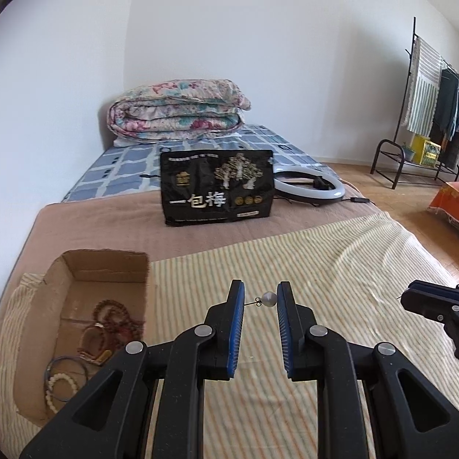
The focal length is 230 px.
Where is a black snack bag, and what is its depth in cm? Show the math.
Location: (218, 186)
Opposite edges: (215, 149), (219, 222)
Size in pixels = sqrt((219 - 215)^2 + (222 - 149)^2) = 73 px
True size: about 15.1 cm
Distance = focal length * true size / size in pixels = 230 * 15.1 / 73 = 47.6 cm
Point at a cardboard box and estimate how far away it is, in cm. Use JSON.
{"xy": [108, 261], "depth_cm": 28.1}
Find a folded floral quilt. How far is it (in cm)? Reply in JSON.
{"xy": [178, 110], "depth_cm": 96.1}
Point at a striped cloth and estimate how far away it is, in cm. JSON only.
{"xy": [331, 263], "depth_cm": 39.9}
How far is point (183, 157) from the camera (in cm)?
40.3
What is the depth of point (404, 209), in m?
1.439
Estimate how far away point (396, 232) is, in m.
0.510
